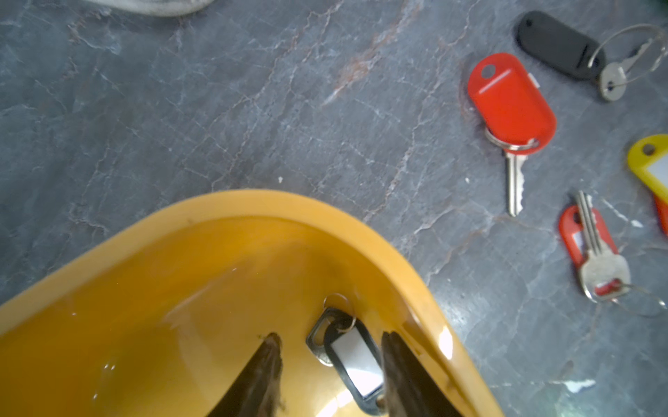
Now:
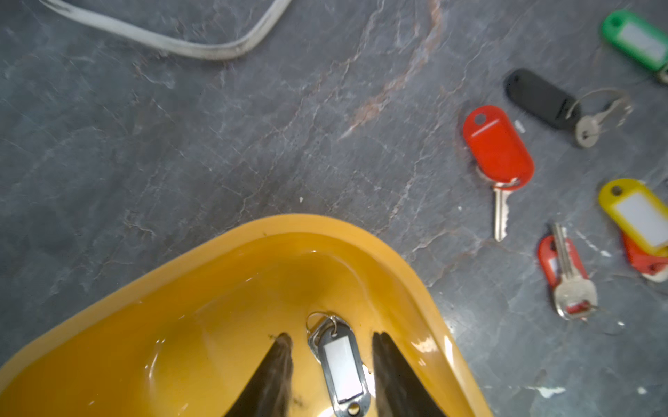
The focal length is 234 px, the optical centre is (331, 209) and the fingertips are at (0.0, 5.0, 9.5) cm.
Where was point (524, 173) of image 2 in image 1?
[543, 132]
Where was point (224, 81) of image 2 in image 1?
[181, 43]
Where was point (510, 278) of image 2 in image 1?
[529, 258]
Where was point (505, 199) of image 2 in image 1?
[520, 167]
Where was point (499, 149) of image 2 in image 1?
[512, 106]
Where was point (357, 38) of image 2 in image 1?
out of view
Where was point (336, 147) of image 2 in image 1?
[319, 115]
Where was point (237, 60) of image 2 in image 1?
[195, 17]
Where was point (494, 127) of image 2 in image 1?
[506, 79]
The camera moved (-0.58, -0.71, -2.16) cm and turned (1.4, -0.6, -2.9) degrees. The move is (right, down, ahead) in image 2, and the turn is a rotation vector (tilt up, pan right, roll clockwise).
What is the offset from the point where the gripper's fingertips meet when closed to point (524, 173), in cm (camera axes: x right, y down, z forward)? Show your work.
Match in image 1: (543, 132)
Lens distortion: small
Corrected for the turn = (543, 132) rotated by (-1.4, 0.6, 2.9) degrees = (549, 148)
Disparity in x = 549 - 524 = 25 px
Pixels from centre = 549 - 331 = 218 px
Depth = (focal length · move right - pixels from centre · move ahead) / disparity = (234 · (-0.58) - 218 · (-2.16)) / 25 = (-135.72 - (-470.88)) / 25 = 335.16 / 25 = 13.4 cm
Right of the camera = (x - centre x) · depth / focal length = (524 - 331) · 13.4 / 234 = 11.1 cm
Down from the camera = (y - centre y) · depth / focal length = (173 - 209) · 13.4 / 234 = -2.1 cm
From the fingertips = (right, down, depth) - fingertips = (11.1, -2.1, 13.4) - (0.0, 5.0, 9.5) = (11.1, -7.1, 3.9) cm
If I closed now, would that point be between the fingertips? no
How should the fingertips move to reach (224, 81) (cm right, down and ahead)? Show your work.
Match in image 1: (181, 43)
Lens distortion: small
Corrected for the turn = (181, 43) rotated by (-1.4, 0.6, 2.9) degrees = (195, 45)
Disparity in y = 45 - 81 = -36 px
Pixels from centre = 45 - 209 = -164 px
Depth = (focal length · move down - pixels from centre · move ahead) / disparity = (234 · (-0.71) - (-164) · (-2.16)) / (-36) = (-166.14 - 354.24) / (-36) = -520.38 / (-36) = 14.5 cm
Right of the camera ≈ -6.6 cm
Down from the camera ≈ -7.5 cm
From the fingertips = (right, down, depth) - fingertips = (-6.6, -7.5, 14.5) - (0.0, 5.0, 9.5) = (-6.6, -12.5, 5.0) cm
If I closed now, would that point be between the fingertips? no
